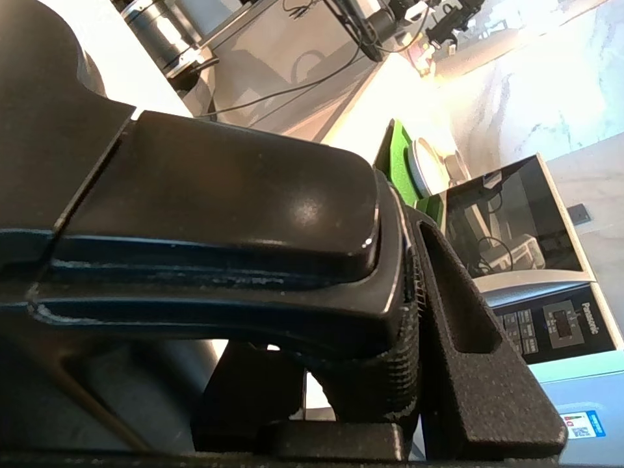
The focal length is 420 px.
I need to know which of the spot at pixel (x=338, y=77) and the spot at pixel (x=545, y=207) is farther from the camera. the spot at pixel (x=338, y=77)
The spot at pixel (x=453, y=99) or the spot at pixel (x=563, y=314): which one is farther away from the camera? the spot at pixel (x=453, y=99)
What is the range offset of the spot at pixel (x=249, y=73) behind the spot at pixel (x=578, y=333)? 1048mm
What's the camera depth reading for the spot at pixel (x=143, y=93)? 426mm
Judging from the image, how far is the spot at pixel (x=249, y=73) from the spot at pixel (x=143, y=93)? 1148mm
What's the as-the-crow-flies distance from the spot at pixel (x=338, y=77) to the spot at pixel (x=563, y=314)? 1103mm
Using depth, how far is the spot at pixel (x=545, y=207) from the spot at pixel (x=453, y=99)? 961mm
